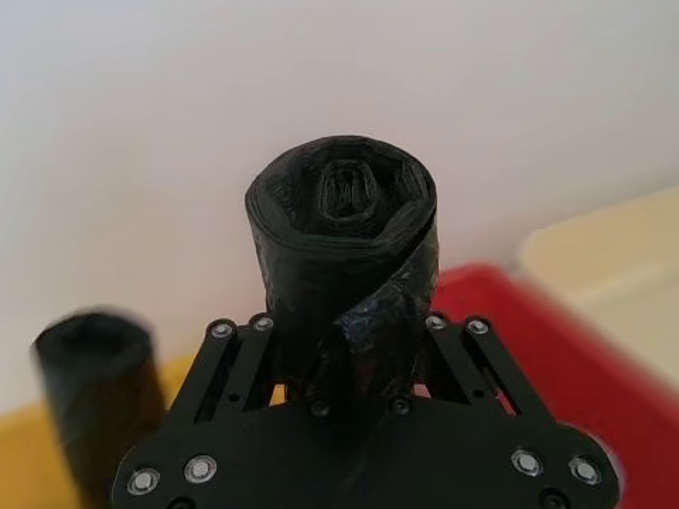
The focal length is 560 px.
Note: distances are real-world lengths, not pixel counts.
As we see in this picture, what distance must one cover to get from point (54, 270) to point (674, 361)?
476 mm

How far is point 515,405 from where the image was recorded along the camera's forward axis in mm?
129

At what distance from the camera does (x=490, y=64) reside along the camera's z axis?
432 millimetres

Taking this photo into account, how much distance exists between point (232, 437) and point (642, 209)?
1.755 ft

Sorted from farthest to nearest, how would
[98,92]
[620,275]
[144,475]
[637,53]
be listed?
[620,275], [637,53], [98,92], [144,475]

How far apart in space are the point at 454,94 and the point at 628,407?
0.249 metres

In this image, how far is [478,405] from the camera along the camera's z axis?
0.129m

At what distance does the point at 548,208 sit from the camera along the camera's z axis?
0.538 metres

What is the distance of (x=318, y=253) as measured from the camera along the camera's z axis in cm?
11.5

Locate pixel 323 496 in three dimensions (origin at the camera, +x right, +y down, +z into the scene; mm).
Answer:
(-3, 42, 98)

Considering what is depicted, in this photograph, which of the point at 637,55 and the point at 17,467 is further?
the point at 637,55

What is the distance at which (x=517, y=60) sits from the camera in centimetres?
44.2

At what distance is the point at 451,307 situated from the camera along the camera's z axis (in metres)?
0.424

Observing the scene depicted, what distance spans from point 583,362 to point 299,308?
0.285m

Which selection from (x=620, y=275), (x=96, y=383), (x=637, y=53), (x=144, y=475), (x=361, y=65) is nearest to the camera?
(x=144, y=475)

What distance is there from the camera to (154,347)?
0.232m

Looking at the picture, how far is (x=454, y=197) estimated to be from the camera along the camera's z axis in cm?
47.6

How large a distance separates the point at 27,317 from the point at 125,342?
17.4 cm

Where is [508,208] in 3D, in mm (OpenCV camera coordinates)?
(155, -43, 514)

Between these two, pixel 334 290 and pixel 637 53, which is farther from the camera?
pixel 637 53

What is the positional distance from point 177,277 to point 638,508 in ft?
1.059

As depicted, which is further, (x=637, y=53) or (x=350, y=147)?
(x=637, y=53)

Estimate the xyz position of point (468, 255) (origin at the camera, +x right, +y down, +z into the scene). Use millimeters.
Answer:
(119, 0, 516)
